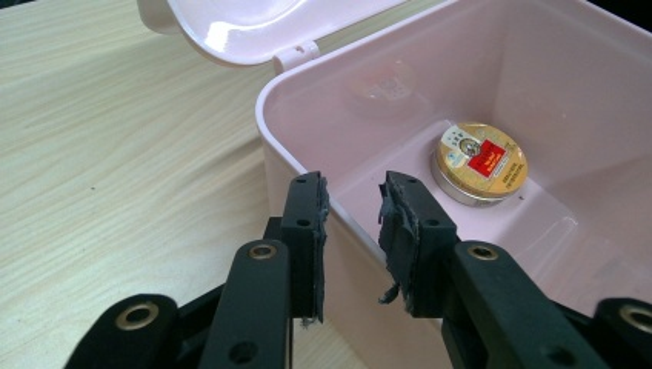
The round tin at pixel [479, 165] is the goal: which vertical direction on screen gets the lid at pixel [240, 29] there?
down
Does the round tin at pixel [479, 165] come in wider than 9 centimetres? Yes or no?
no
Would a person carrying the round tin at pixel [479, 165] over to the lid have to move it toward the right or the left side of the photo?
left
